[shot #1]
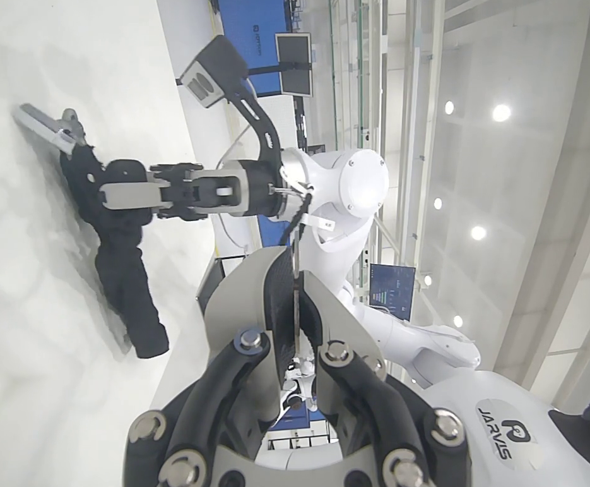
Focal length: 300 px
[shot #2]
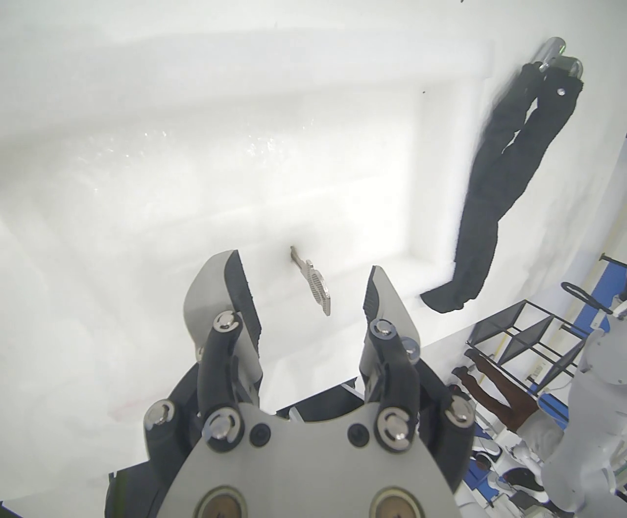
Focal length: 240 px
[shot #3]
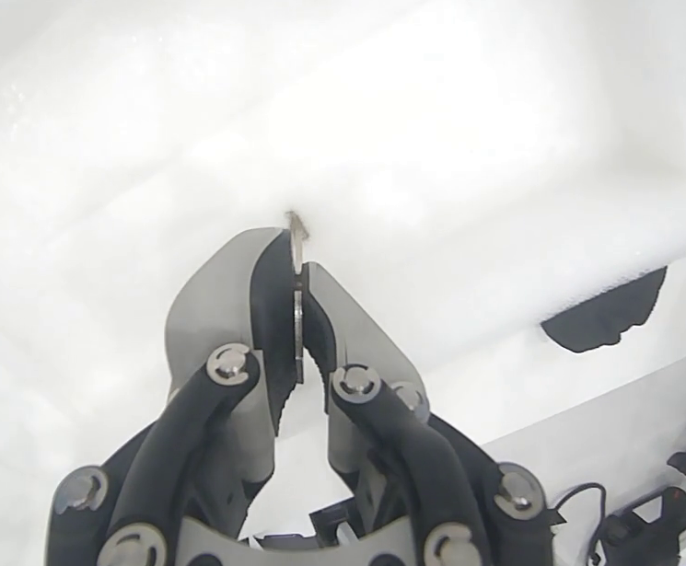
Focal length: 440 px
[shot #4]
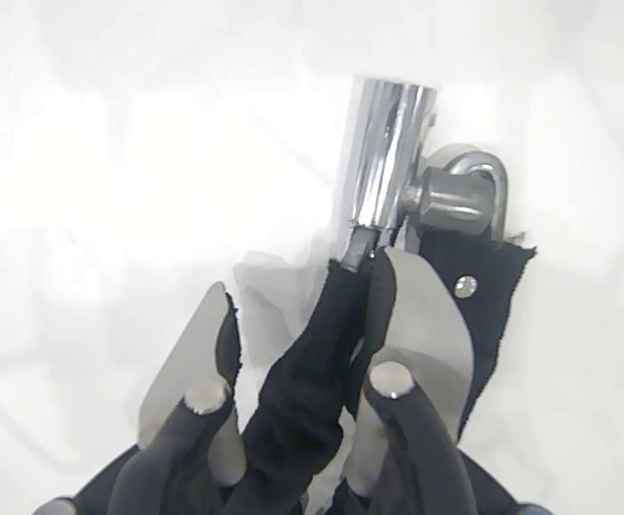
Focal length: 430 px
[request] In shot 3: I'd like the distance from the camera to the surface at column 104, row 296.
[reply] 0.17 meters
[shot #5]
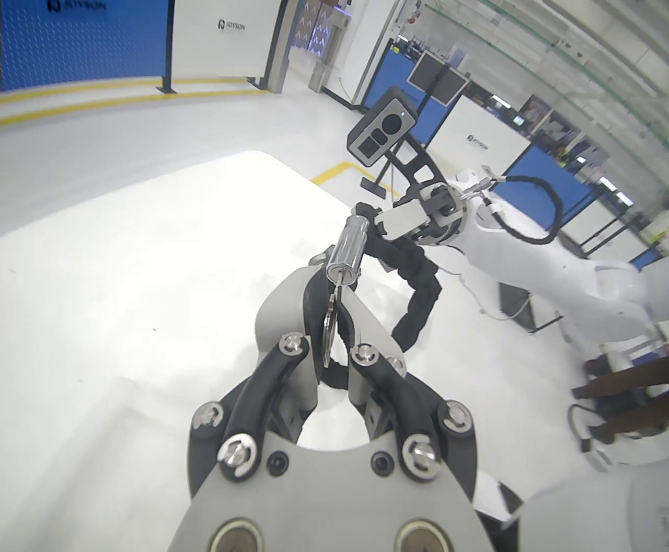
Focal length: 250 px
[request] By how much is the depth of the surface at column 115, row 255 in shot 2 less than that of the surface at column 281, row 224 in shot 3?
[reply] 0.08 meters
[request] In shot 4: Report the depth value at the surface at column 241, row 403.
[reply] 0.15 meters
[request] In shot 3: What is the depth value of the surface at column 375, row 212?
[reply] 0.21 meters
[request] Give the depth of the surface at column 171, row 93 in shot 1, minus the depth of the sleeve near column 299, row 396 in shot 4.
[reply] 0.47 meters
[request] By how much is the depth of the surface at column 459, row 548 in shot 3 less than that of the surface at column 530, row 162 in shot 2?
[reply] 0.13 meters
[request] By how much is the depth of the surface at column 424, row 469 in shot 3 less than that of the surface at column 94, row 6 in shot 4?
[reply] 0.04 meters
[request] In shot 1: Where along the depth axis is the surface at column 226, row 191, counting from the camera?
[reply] 0.28 meters
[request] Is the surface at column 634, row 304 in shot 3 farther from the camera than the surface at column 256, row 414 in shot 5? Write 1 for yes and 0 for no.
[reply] 1
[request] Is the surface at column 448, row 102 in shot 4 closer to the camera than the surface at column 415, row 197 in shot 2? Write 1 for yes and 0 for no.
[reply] 1
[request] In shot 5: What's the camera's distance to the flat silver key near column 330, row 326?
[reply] 0.12 meters
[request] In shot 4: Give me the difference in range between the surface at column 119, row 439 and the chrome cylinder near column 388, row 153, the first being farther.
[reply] 0.05 meters
